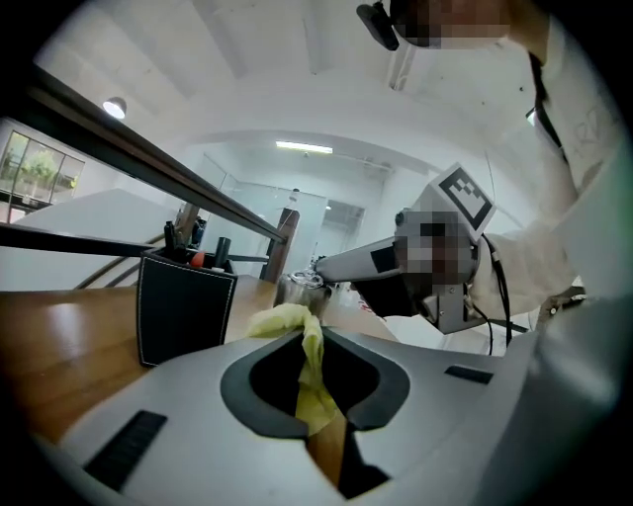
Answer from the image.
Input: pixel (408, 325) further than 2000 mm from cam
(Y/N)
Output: N
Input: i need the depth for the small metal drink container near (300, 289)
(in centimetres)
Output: Roughly 12 cm.
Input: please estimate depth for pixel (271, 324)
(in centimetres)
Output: I'd say 10 cm.
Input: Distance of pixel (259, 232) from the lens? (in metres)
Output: I'd estimate 0.87 m.
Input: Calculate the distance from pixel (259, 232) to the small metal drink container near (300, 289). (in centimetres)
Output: The distance is about 83 cm.
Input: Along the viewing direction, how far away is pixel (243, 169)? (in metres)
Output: Looks like 3.52 m.
